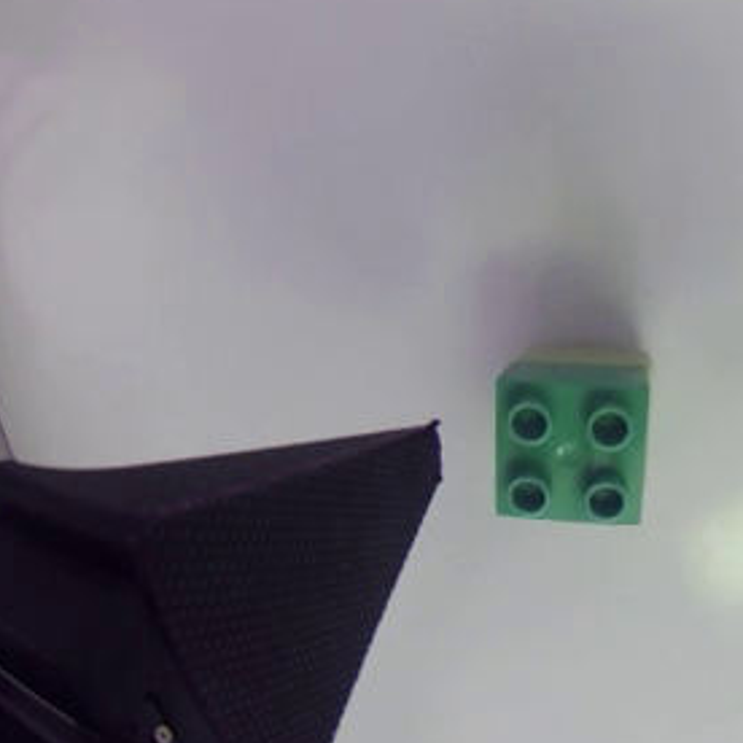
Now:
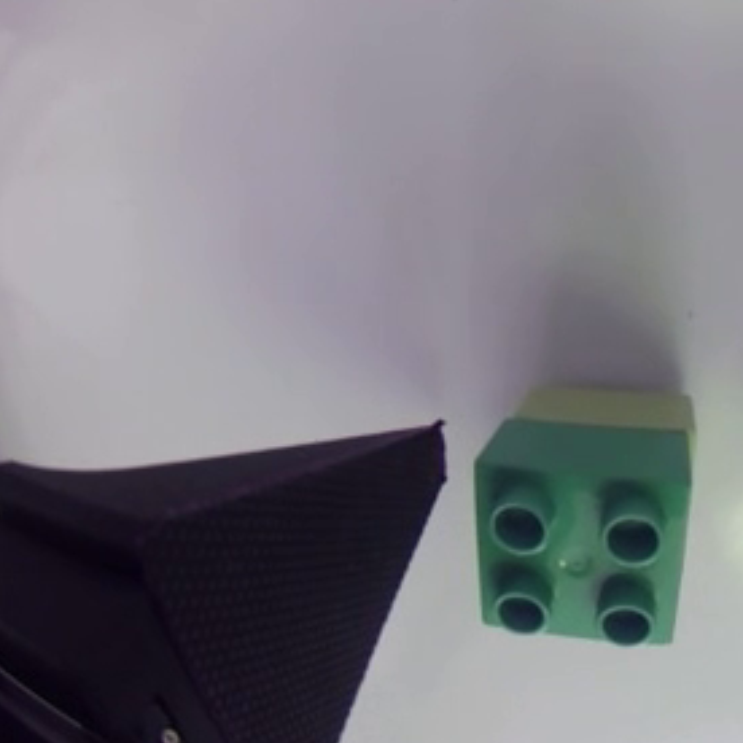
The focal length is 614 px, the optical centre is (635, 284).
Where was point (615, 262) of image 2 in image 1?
[582, 250]
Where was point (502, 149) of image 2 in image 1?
[486, 159]
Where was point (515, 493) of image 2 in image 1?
[512, 418]
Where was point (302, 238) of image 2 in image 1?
[311, 238]
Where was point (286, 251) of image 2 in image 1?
[296, 250]
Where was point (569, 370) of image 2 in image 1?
[545, 343]
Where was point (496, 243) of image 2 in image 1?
[482, 237]
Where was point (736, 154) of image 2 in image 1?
[679, 159]
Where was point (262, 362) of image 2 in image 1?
[271, 350]
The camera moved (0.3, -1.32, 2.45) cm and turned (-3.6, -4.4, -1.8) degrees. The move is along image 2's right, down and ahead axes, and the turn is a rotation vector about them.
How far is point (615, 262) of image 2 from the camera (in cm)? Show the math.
Same point in image 1: (582, 250)
Lens distortion: small
Corrected for the turn = (582, 250) rotated by (3.6, 4.4, 1.8) degrees = (631, 210)
Parallax in y = 210 - 262 = -52 px
Pixels from centre = 210 - 284 = -74 px
Depth = (focal length × move down - pixels from centre × move ahead) / parallax = (614 × (-1.32) - (-74) × 2.45) / (-52) = (-810.48 - (-181.3)) / (-52) = -629.18 / (-52) = 12.1 cm
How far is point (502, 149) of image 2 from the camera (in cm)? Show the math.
Same point in image 1: (486, 159)
Lens distortion: small
Corrected for the turn = (486, 159) rotated by (3.6, 4.4, 1.8) degrees = (538, 117)
Parallax in x = 538 - 502 = 36 px
Pixels from centre = 538 - 635 = -97 px
Depth = (focal length × move right - pixels from centre × move ahead) / parallax = (614 × 0.3 - (-97) × 2.45) / 36 = (184.2 - (-237.65)) / 36 = 421.85 / 36 = 11.7 cm
